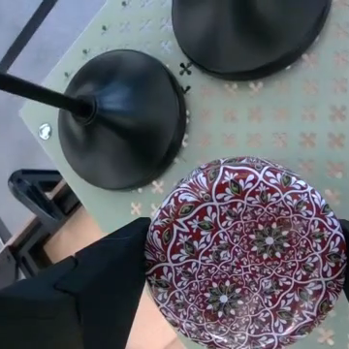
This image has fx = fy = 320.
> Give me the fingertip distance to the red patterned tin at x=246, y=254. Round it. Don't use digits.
two centimetres
